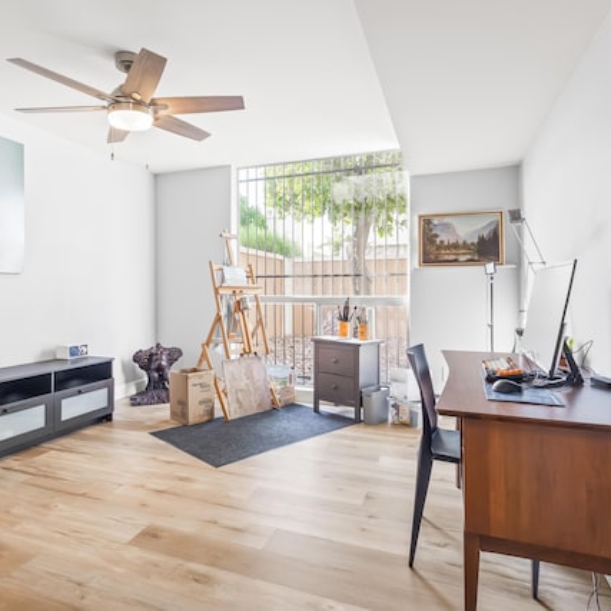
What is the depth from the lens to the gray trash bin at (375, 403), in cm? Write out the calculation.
Edge pixels: (376, 387), (376, 424)
Actual span across the line of sight ≈ 33.8 cm
Span in pixels = 424 - 387 = 37 px
Focal length ≈ 440 px
Depth = focal length * actual span / span in pixels = 440 * 33.8 / 37 = 401.9 cm
